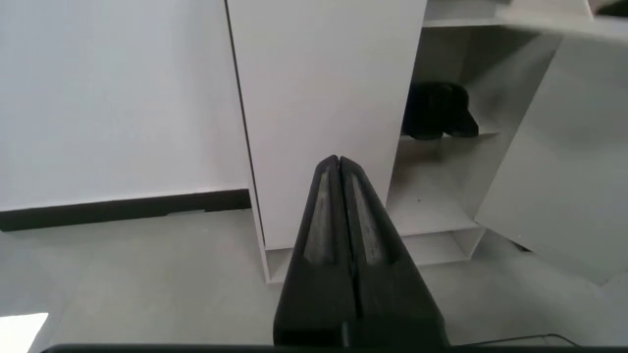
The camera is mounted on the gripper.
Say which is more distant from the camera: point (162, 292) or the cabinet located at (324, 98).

point (162, 292)

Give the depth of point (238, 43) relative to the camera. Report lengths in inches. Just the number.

17.9

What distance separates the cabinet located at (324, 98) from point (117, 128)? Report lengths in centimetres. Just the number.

54.5

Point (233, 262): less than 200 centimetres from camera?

Yes.

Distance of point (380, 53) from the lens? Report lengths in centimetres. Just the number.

48.5

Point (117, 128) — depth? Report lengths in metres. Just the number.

0.769

